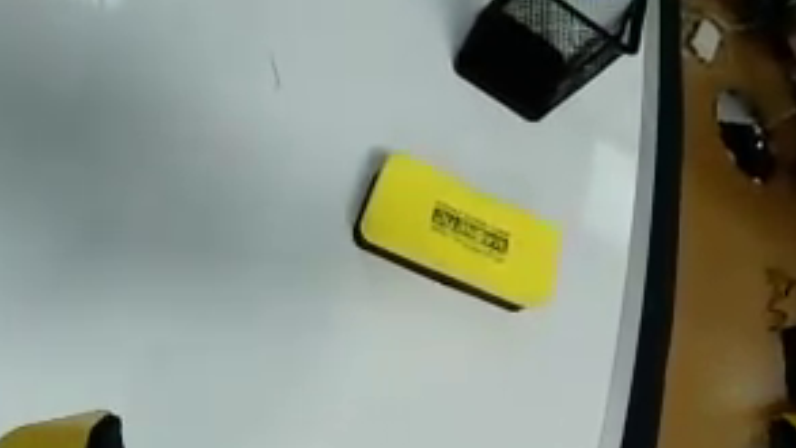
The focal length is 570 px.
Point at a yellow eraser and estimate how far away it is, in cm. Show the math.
Pixel: (427, 221)
Edges: (370, 195), (555, 275)
Size in pixels = √((555 - 370)² + (275 - 195)²) = 202 px
Physical size ≈ 11.1 cm
Distance = focal length × physical size / size in pixels = 570 × 11.1 / 202 = 31.3 cm
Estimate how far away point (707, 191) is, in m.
1.696
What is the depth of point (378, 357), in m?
0.279
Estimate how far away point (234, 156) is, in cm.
28.7
